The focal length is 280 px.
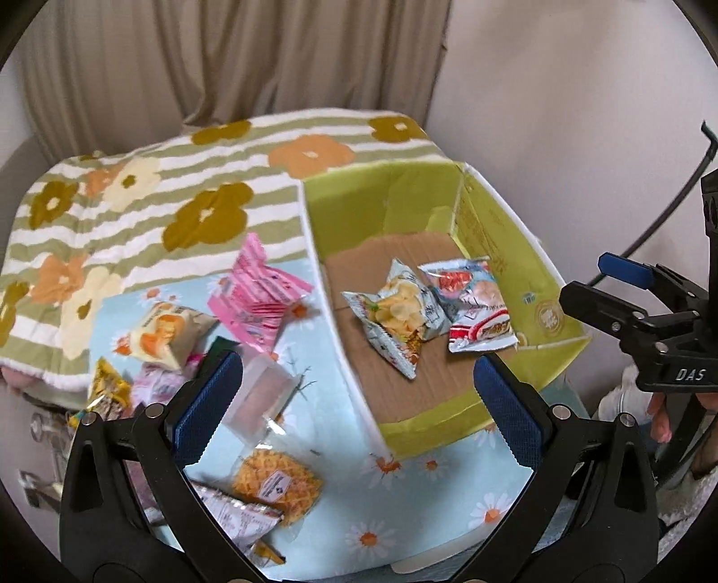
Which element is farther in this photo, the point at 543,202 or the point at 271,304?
the point at 543,202

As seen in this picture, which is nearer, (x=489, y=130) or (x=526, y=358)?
(x=526, y=358)

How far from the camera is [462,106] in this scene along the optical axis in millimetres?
1004

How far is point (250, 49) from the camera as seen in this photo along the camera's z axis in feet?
2.70

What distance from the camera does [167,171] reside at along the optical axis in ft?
2.63

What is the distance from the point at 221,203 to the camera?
72.3cm

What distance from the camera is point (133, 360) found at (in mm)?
282

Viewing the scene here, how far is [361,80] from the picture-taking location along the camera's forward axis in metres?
1.16

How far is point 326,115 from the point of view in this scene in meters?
1.05

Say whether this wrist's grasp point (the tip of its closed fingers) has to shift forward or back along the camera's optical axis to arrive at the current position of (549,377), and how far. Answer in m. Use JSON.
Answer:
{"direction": "forward", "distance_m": 0.070}

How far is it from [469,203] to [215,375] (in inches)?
15.79

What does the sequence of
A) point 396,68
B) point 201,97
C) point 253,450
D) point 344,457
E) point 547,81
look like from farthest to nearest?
point 396,68 → point 201,97 → point 547,81 → point 344,457 → point 253,450

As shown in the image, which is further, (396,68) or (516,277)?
(396,68)

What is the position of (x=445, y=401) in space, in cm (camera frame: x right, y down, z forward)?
(10.1, 15.0, 29.4)

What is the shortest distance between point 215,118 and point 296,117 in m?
0.45

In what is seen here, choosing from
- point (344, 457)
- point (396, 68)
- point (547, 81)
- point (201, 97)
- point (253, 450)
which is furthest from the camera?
point (396, 68)

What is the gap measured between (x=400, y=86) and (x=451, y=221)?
114.1 cm

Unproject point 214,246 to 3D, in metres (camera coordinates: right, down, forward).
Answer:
(-0.374, -0.070, 0.637)

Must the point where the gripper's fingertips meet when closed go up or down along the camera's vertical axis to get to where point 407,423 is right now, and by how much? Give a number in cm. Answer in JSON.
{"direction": "down", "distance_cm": 13.1}

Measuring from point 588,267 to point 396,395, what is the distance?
2.378ft

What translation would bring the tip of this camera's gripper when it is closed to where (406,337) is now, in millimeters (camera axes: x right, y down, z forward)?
(49, 32, 154)

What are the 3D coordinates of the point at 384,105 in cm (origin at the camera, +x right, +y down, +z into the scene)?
(12.8, -91.0, 129.4)

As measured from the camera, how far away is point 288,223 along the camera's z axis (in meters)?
0.71

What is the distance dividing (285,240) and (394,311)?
462 mm

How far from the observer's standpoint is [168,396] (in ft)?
0.77

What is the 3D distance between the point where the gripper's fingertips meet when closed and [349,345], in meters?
0.21

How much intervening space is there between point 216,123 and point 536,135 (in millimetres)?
1365
